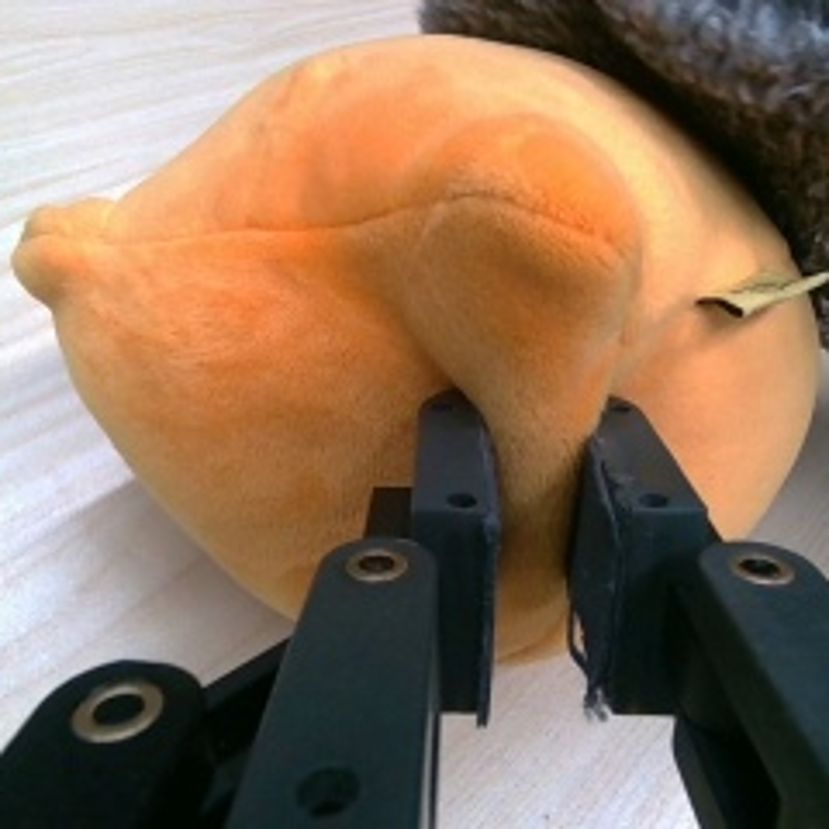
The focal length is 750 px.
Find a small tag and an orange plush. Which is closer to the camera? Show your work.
Small tag: pixel (761, 291), depth ≈ 11.2 cm
Orange plush: pixel (488, 347), depth ≈ 9.1 cm
Comparison: 9.1 < 11.2
Answer: orange plush
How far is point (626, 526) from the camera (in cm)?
7.6
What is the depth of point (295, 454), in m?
0.104
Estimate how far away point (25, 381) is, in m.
0.178
